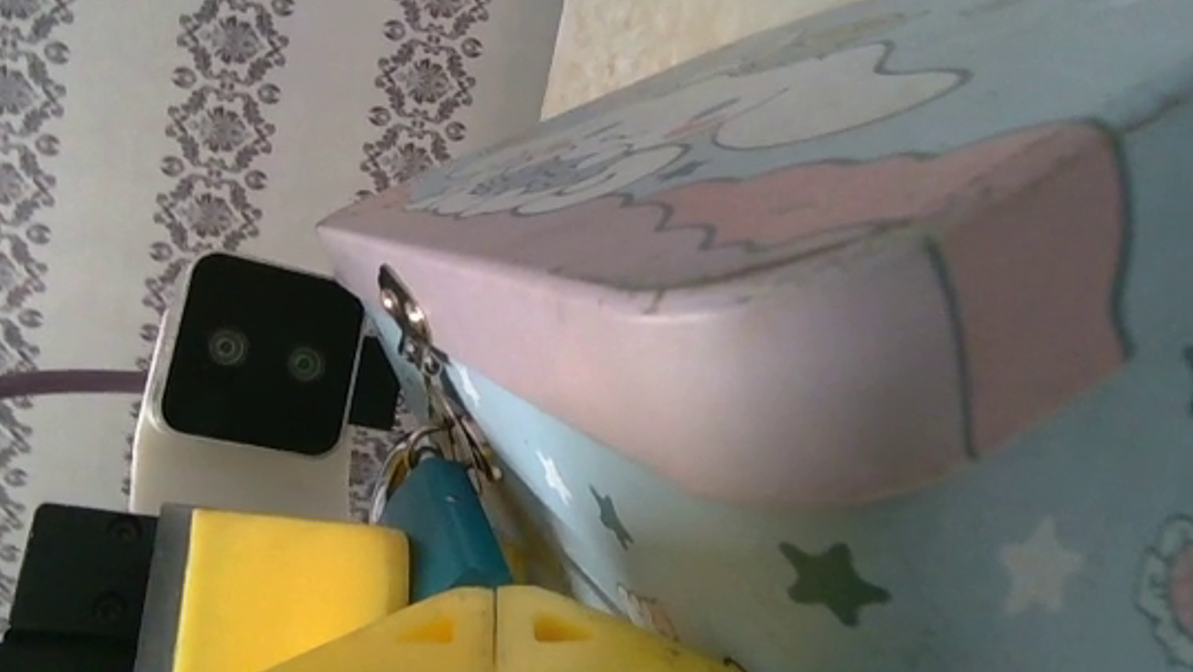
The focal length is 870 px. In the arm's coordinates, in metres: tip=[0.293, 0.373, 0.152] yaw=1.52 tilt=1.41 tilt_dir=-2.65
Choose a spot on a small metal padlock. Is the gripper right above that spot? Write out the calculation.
Small metal padlock: at (449, 536)
Spot straight below the gripper: right of the image
Error right in the image ≈ -0.012 m
Error up in the image ≈ 0.013 m
Image right, in the arm's axes = (cos(yaw), sin(yaw)) = (cos(1.52), sin(1.52)) = (0.051, 0.999)
Image up, in the arm's axes = (-sin(yaw), cos(yaw)) = (-0.999, 0.051)
Move = error right × image right + error up × image up = -0.012 × (0.051, 0.999) + 0.013 × (-0.999, 0.051) = (-0.014, -0.011) m
New position = tip + move = (0.293, 0.373) + (-0.014, -0.011) = (0.279, 0.362) m
Length of the move = √((-0.014)² + (-0.011)²) = 0.018 m
Lined up (within 0.02 m)? 0.018 < 0.02, so yes
